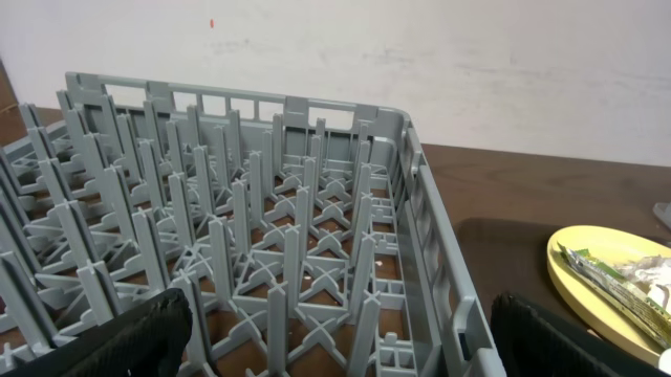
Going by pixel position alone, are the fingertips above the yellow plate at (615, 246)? No.
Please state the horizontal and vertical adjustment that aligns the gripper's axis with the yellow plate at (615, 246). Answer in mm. To center the yellow plate at (615, 246) on the tool axis, the gripper moves 317 millimeters right and 156 millimeters down.
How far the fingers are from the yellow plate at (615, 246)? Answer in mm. The gap between the jaw tips and the yellow plate at (615, 246) is about 431 millimeters.
